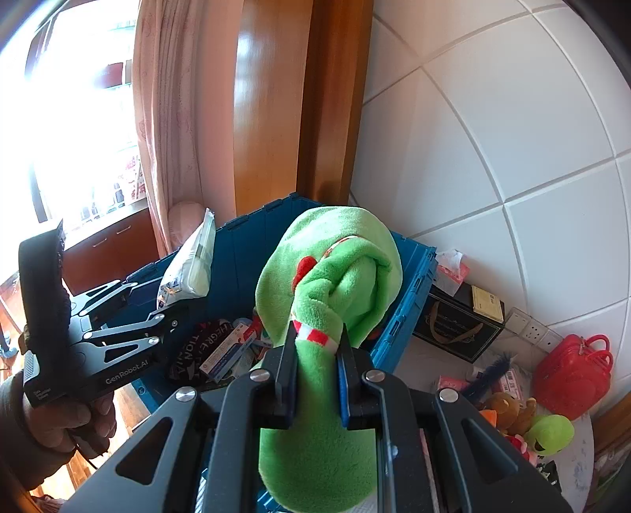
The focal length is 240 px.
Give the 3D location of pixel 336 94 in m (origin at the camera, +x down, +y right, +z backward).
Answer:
(-0.432, 0.047, -0.493)

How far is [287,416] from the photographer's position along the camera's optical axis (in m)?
0.066

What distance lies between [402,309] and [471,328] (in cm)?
35.5

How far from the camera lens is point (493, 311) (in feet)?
1.605

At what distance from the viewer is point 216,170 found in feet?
3.289

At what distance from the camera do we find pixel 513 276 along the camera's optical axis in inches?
19.88

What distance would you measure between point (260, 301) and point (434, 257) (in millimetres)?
430

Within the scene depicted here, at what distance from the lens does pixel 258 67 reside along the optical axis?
1.643 feet

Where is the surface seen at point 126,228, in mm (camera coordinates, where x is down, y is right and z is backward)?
(-204, -1065, -1013)

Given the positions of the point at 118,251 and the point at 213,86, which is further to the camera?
the point at 118,251

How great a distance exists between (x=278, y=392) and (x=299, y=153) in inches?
24.50

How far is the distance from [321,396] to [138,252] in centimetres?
149.6

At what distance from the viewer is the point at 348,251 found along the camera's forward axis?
0.128 meters

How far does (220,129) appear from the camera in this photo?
2.815 ft

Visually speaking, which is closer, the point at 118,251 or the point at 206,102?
the point at 206,102

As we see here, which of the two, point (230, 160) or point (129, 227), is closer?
point (230, 160)

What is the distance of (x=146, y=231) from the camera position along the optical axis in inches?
44.70
